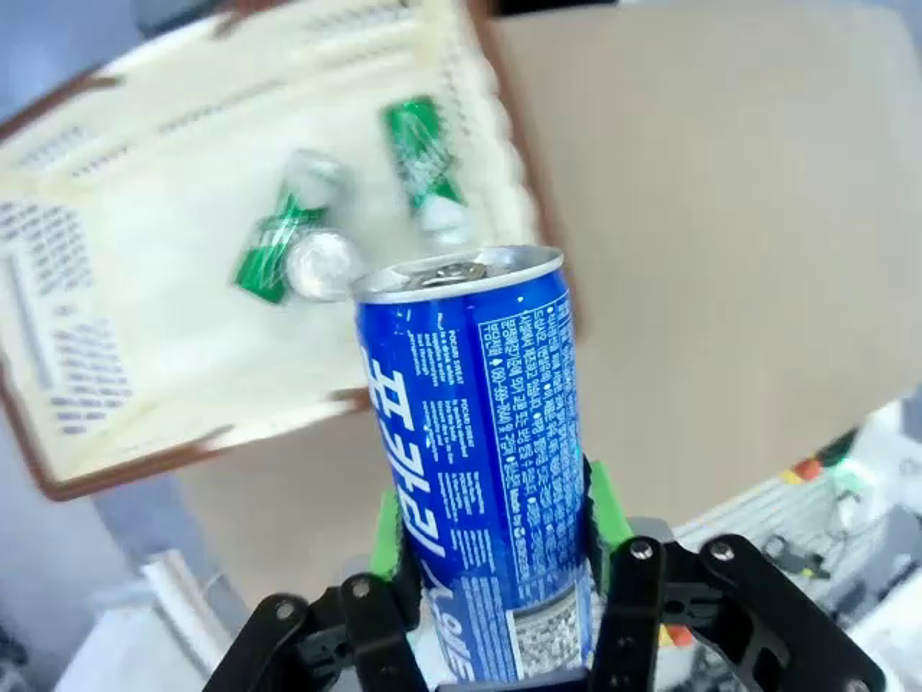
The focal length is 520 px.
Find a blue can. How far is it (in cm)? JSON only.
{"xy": [476, 477], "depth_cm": 10.9}
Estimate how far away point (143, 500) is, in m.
1.104
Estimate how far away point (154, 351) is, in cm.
45.3
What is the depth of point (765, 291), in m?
0.538
